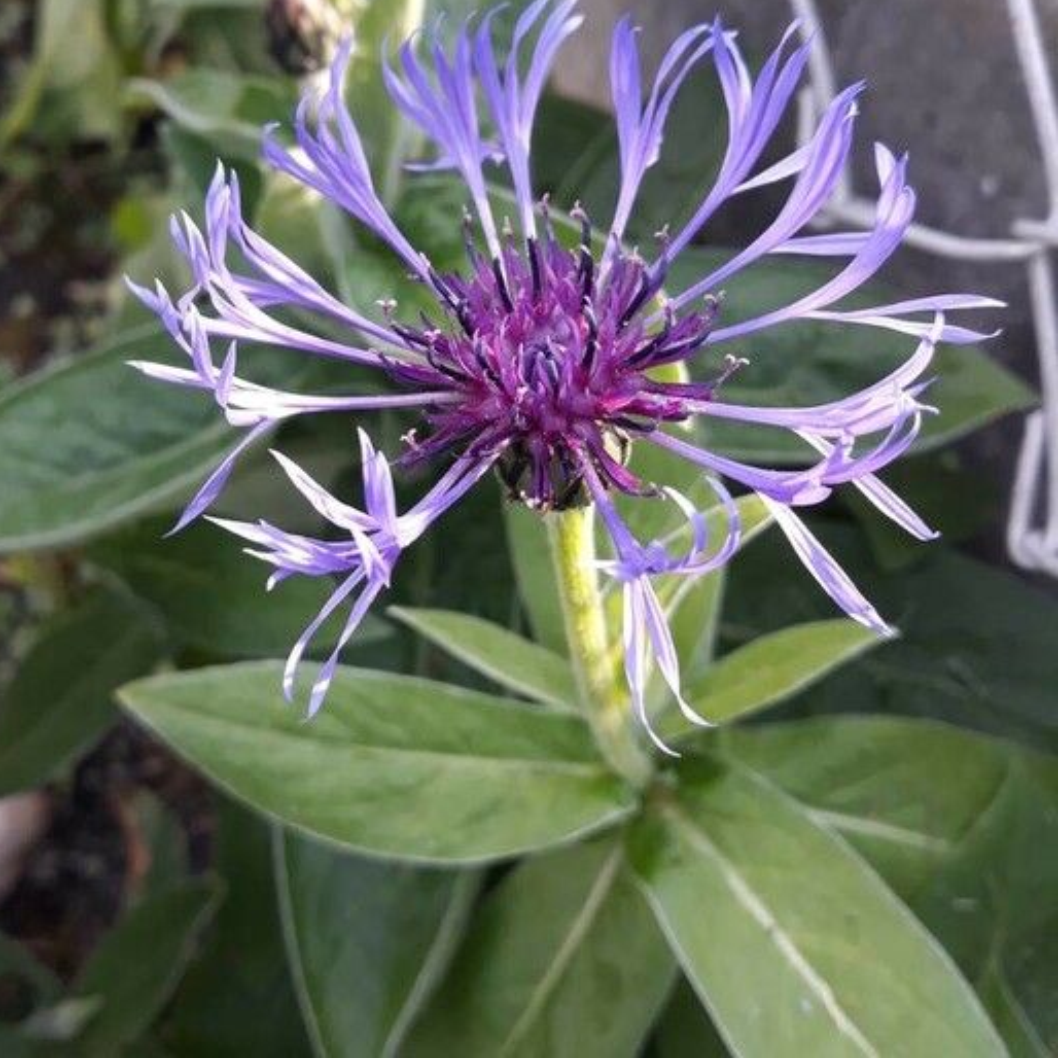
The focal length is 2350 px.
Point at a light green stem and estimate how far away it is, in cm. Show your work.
Location: (593, 643)
Edge pixels: (560, 511), (630, 781)
Apparent span = sqrt((630 - 560)**2 + (781 - 511)**2) = 279 px
Physical span ~ 2.2 cm
Depth = focal length * physical span / apparent span = 2350 * 2.2 / 279 = 18.5 cm
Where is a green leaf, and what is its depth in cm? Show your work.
Location: (385, 758)
Edge pixels: (126, 704), (628, 807)
Apparent span = sqrt((628 - 126)**2 + (807 - 704)**2) = 512 px
Physical span ~ 4.4 cm
Depth = focal length * physical span / apparent span = 2350 * 4.4 / 512 = 20.2 cm
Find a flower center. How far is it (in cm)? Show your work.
Location: (550, 363)
Edge pixels: (402, 379), (711, 326)
Apparent span = sqrt((711 - 402)**2 + (379 - 326)**2) = 314 px
Physical span ~ 2.2 cm
Depth = focal length * physical span / apparent span = 2350 * 2.2 / 314 = 16.5 cm
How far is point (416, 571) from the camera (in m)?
0.237
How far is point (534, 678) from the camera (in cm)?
20.1
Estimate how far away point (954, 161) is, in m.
0.220
